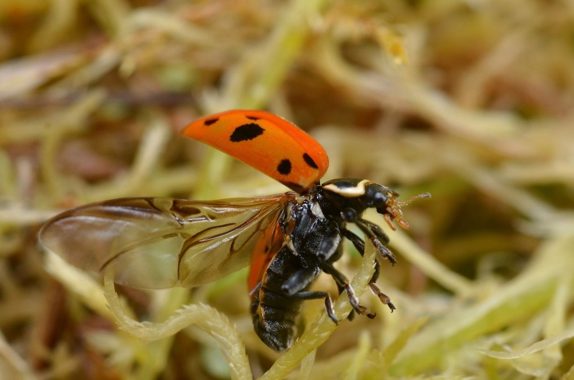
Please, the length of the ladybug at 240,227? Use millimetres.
15mm
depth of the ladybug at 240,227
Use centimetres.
3.3cm
